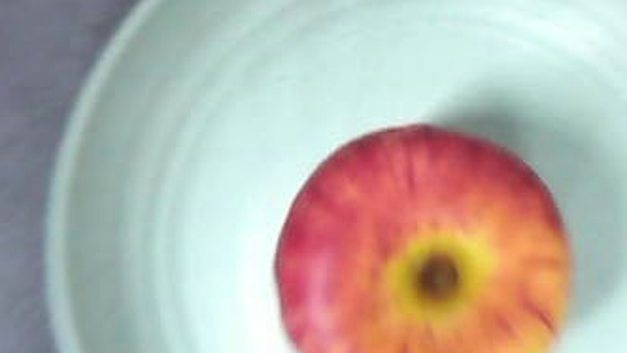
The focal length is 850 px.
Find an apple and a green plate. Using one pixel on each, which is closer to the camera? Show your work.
Apple: at (423, 261), depth ≈ 18.0 cm
Green plate: at (499, 6), depth ≈ 22.6 cm
Depths: 18.0 < 22.6
Closer: apple
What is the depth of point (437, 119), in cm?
23.8
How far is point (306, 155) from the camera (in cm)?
24.1
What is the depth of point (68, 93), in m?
0.25
